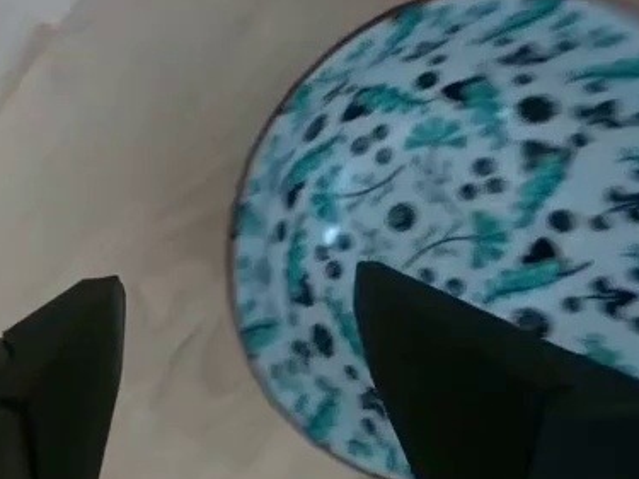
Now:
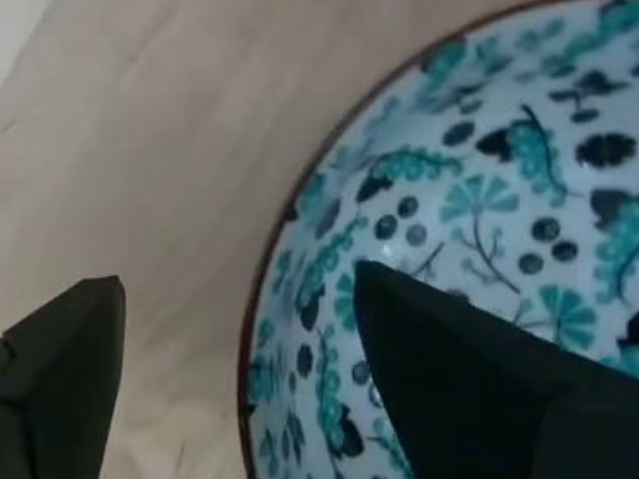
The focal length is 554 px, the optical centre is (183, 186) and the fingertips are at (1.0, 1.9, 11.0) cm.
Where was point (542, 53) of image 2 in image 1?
[486, 25]
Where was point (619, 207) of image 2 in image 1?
[540, 155]
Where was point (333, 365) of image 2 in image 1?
[302, 241]
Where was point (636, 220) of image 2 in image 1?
[552, 168]
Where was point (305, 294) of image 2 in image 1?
[290, 182]
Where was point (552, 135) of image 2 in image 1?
[498, 92]
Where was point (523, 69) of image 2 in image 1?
[473, 35]
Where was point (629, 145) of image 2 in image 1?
[554, 107]
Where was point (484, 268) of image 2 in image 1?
[432, 191]
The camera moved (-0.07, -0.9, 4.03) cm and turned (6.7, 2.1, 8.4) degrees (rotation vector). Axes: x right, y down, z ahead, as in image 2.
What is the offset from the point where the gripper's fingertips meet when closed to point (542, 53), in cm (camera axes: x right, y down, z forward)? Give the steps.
Same point in image 1: (486, 25)
Lens distortion: small
Without the rotation = (486, 25) rotated by (-6.7, -2.1, -8.4) degrees = (431, 57)
Parallax in x = 431 - 542 = -111 px
Pixels from centre = 431 - 183 = 248 px
Depth = (focal length × move right - pixels from centre × move ahead) / parallax = (554 × (-0.07) - 248 × 4.03) / (-111) = (-38.78 - 999.44) / (-111) = -1038.22 / (-111) = 9.4 cm
Right of the camera = (x - centre x) × depth / focal length = (542 - 183) × 9.4 / 554 = 6.1 cm
Down from the camera = (y - centre y) × depth / focal length = (53 - 186) × 9.4 / 554 = -2.3 cm
From the fingertips = (right, down, depth) - fingertips = (6.1, -2.3, 9.4) - (1.0, 1.9, 11.0) = (5.1, -4.2, -1.6) cm
Between the fingers? no
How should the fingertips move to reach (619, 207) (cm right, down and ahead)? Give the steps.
Same point in image 1: (540, 155)
Lens distortion: small
Without the rotation = (540, 155) rotated by (-6.7, -2.1, -8.4) degrees = (507, 171)
Parallax in x = 507 - 619 = -112 px
Pixels from centre = 507 - 183 = 324 px
Depth = (focal length × move right - pixels from centre × move ahead) / parallax = (554 × (-0.07) - 324 × 4.03) / (-112) = (-38.78 - 1305.72) / (-112) = -1344.5 / (-112) = 12.0 cm
Right of the camera ≈ 9.6 cm
Down from the camera ≈ 0.5 cm
From the fingertips = (right, down, depth) - fingertips = (9.6, 0.5, 12.0) - (1.0, 1.9, 11.0) = (8.6, -1.4, 1.0) cm
Between the fingers? no
